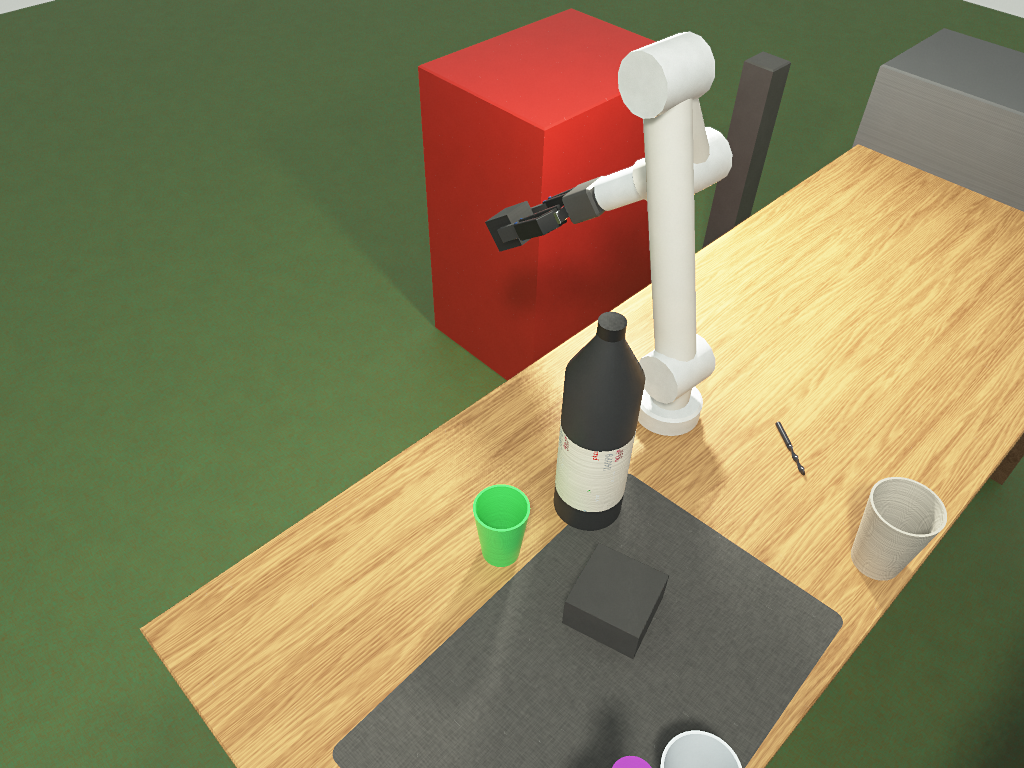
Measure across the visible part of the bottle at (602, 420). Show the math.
Physical size ≈ 8.3 cm
Opposite edges: (561, 417), (636, 424)
Size in the image = √((636 − 561)² + (424 − 417)²) = 75 px
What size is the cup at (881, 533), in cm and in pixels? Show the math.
Physical size ≈ 12.4 cm
Opposite edges: (853, 562), (927, 488)
Size in the image = √((927 − 853)² + (562 − 488)²) = 105 px
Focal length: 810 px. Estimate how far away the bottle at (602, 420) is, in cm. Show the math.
Depth = focal length × physical size ÷ size in the image = 810 × 8.3 ÷ 75 = 89.6 cm
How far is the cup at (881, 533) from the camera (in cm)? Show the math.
Depth = focal length × physical size ÷ size in the image = 810 × 12.4 ÷ 105 = 95.7 cm
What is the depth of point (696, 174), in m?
0.991
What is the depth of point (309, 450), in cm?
208.2
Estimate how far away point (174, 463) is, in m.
2.045
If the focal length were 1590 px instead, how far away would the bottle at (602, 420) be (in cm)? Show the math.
Depth = focal length × physical size ÷ size in the image = 1590 × 8.3 ÷ 75 = 176.0 cm
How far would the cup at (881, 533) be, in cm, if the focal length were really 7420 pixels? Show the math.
Depth = focal length × physical size ÷ size in the image = 7420 × 12.4 ÷ 105 = 876.3 cm
